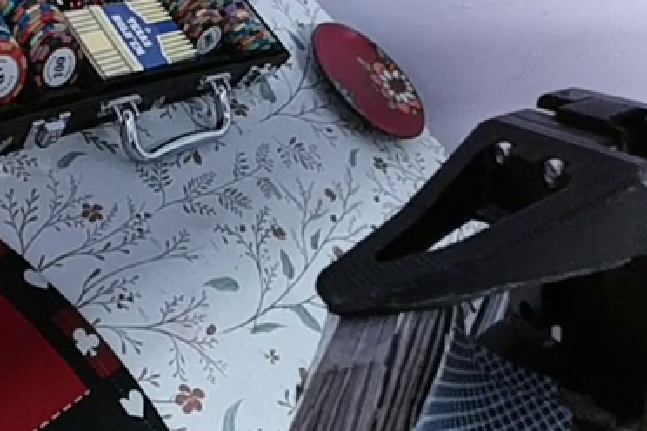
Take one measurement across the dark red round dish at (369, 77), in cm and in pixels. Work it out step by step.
Actual size ≈ 15.7 cm
Edge pixels: (315, 28), (420, 133)
Apparent size = sqrt((420 - 315)^2 + (133 - 28)^2) = 148 px
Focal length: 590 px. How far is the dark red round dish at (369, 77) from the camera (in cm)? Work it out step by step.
Depth = focal length * actual size / apparent size = 590 * 15.7 / 148 = 62.6 cm
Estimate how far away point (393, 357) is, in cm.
11.5
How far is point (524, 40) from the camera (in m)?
0.648
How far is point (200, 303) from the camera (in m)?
0.352
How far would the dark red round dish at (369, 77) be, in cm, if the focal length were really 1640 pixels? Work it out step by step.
Depth = focal length * actual size / apparent size = 1640 * 15.7 / 148 = 174.0 cm
